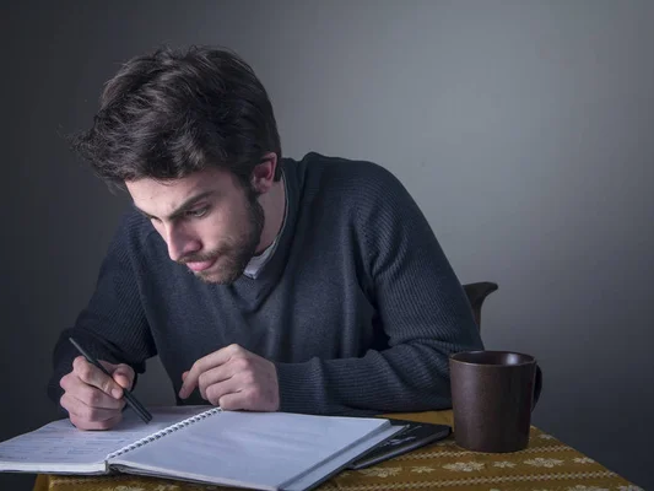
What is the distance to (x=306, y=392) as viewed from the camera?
1.11 m

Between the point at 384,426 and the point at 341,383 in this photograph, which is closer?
the point at 384,426

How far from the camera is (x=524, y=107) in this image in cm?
223

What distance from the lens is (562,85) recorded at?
87.1 inches

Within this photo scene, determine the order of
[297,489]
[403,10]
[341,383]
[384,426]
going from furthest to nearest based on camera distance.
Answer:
[403,10] > [341,383] > [384,426] > [297,489]

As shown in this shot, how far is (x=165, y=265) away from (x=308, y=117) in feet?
3.01

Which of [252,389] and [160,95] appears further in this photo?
[160,95]

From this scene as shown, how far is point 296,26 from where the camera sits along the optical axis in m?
2.25

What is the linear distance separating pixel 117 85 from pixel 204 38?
3.30 ft

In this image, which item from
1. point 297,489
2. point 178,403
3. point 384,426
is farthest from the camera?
point 178,403

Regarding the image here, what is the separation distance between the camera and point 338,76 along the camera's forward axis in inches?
88.9

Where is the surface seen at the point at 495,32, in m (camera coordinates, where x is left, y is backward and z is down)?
(-0.45, -2.23, -0.57)

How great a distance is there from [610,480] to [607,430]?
5.39 feet

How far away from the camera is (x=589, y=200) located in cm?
224

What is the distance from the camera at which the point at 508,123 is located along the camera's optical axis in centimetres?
224

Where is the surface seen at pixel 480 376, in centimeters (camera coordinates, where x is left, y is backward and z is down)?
(-16, -87, 14)

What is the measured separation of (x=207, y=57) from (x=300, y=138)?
38.6 inches

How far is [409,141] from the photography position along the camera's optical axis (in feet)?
7.47

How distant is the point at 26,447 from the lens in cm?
93

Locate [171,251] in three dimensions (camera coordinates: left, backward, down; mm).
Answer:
(229, -1207, 8)

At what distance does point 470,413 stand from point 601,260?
1.50 m

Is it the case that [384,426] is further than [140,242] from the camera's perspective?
No

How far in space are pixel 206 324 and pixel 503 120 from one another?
1.15 meters
